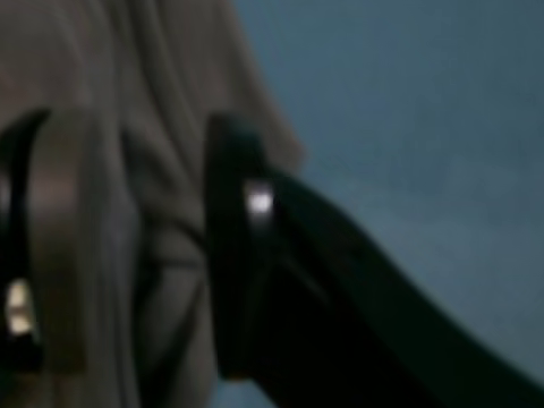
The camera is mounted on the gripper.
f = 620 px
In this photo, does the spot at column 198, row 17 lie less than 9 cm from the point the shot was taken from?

No.

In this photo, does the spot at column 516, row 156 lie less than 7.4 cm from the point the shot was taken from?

No.

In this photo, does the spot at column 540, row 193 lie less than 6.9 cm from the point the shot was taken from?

No.

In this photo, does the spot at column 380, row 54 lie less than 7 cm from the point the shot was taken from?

No.

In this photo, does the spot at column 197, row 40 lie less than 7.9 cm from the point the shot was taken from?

No.

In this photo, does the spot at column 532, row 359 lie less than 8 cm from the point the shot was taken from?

No.

